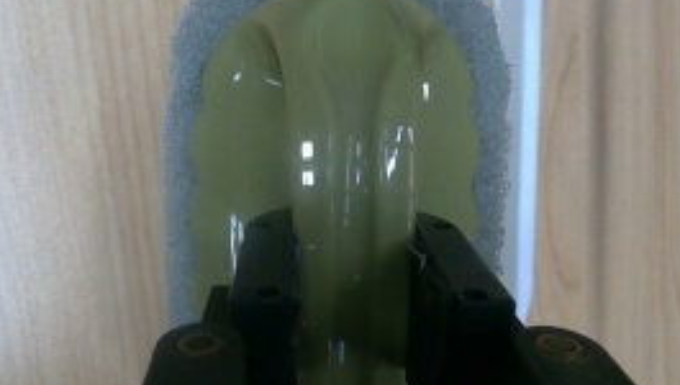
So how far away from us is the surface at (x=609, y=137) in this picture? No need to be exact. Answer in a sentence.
Looking through the camera, the surface at (x=609, y=137) is about 23 cm away.
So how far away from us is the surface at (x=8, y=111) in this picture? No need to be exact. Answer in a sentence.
Looking through the camera, the surface at (x=8, y=111) is about 15 cm away.
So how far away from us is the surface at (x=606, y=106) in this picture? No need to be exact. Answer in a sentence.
Looking through the camera, the surface at (x=606, y=106) is about 23 cm away.
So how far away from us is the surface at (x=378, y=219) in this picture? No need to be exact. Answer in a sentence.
Looking through the camera, the surface at (x=378, y=219) is about 9 cm away.
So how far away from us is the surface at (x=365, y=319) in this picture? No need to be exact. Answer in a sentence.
Looking through the camera, the surface at (x=365, y=319) is about 9 cm away.
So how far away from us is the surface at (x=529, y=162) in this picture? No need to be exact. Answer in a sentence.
Looking through the camera, the surface at (x=529, y=162) is about 22 cm away.
